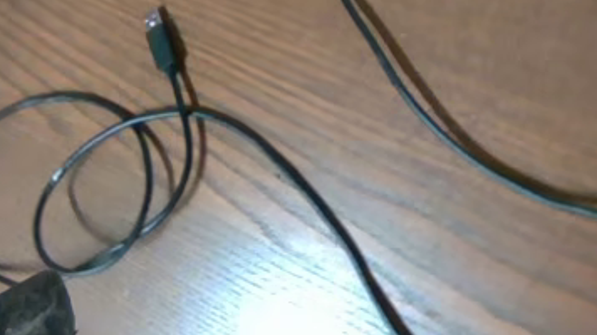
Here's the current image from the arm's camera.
Depth-wise, of the point at <544, 305> and the point at <34, 314>, the nearer is the point at <34, 314>.
Of the pair the point at <161, 324> and the point at <301, 12>, the one farther out is the point at <161, 324>.
In the comparison between the point at <534, 176> and the point at <249, 242>, the closer to the camera is the point at <534, 176>.
The distance between the lens and the point at <155, 52> is 33.6 centimetres.
Straight-line distance, the point at <161, 324> to the point at <249, 242>: 8.2 centimetres.
